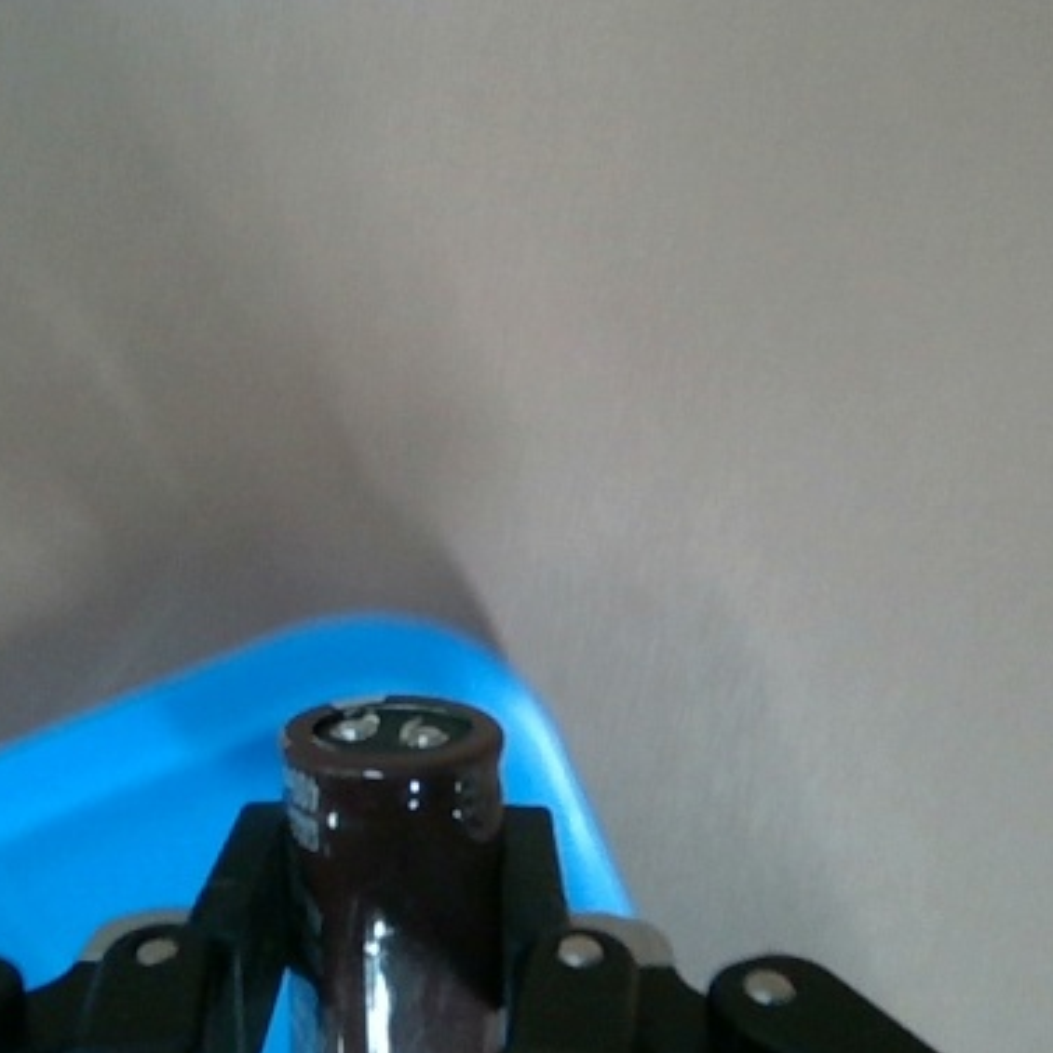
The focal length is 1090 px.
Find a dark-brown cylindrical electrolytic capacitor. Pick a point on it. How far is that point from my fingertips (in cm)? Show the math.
Where the fingertips would meet: pixel (393, 904), depth: about 16.4 cm
Dark-brown cylindrical electrolytic capacitor: pixel (392, 789), depth: about 12.9 cm
Forward = object depth - fingertip depth = 12.9 - 16.4 = -3.5 cm
Right of the fingertips: about 0.2 cm
Down from the fingertips: about -2.7 cm
Straight-line distance = sqrt(forward^2 + right^2 + down^2) = sqrt((-3.5)^2 + 0.2^2 + (-2.7)^2) = 4.4 cm
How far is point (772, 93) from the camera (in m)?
0.20
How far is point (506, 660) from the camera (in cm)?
21.5
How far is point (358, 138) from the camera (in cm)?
19.3
